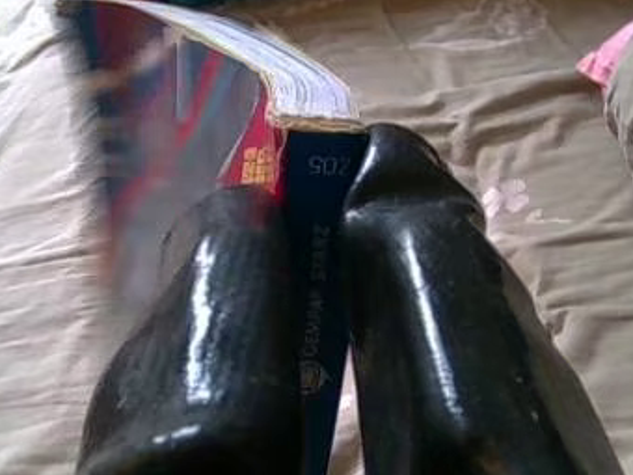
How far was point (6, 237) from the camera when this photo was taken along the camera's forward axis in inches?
25.13

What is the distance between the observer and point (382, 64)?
74.5cm

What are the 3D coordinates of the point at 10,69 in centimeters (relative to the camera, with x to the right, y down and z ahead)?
(-35.0, -19.0, 82.7)

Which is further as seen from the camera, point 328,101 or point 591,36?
point 591,36

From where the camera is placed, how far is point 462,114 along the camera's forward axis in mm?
672

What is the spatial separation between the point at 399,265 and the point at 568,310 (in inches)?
18.95

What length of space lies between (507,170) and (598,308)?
0.156 metres

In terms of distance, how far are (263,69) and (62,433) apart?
0.447 meters

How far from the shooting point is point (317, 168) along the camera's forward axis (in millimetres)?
85

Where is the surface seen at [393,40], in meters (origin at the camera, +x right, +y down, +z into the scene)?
(0.077, -0.203, 0.771)

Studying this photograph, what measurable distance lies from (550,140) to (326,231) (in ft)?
1.943

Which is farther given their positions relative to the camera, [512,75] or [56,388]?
[512,75]

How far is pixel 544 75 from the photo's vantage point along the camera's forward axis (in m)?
0.689

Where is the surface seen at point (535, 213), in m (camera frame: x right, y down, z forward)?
(0.170, -0.019, 0.589)

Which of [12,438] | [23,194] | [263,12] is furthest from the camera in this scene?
[263,12]

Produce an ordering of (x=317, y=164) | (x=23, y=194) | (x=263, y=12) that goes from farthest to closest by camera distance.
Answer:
(x=263, y=12)
(x=23, y=194)
(x=317, y=164)

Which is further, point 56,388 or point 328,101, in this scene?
point 56,388

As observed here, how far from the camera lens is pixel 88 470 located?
2.64 inches

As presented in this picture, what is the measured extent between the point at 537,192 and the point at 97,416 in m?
0.570

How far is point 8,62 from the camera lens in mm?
840

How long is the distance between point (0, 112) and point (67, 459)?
447mm

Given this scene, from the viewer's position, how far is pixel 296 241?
86 mm

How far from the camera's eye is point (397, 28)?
0.783 meters
